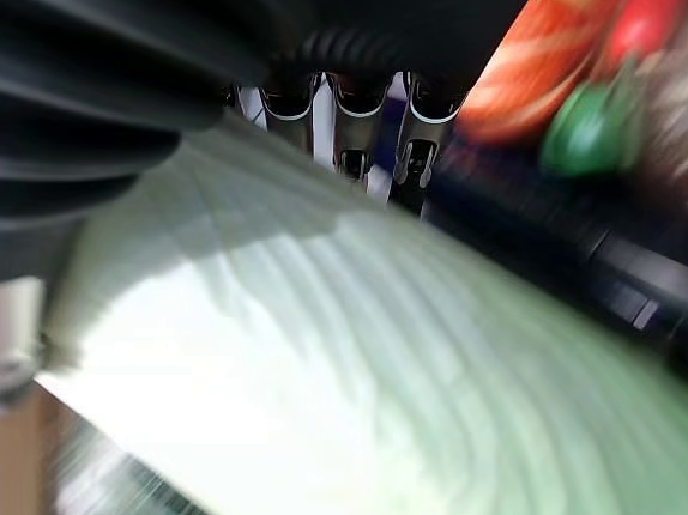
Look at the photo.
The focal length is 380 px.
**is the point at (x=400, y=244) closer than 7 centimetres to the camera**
no

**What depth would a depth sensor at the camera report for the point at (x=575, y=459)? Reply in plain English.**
The point at (x=575, y=459) is at a depth of 10 centimetres.

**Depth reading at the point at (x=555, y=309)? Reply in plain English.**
The estimated depth of the point at (x=555, y=309) from the camera is 13 centimetres.

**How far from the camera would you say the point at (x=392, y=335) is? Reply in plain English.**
The point at (x=392, y=335) lies at roughly 10 centimetres from the camera.

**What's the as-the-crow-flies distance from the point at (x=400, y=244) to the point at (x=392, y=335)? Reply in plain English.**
The distance of the point at (x=400, y=244) from the point at (x=392, y=335) is about 3 centimetres.

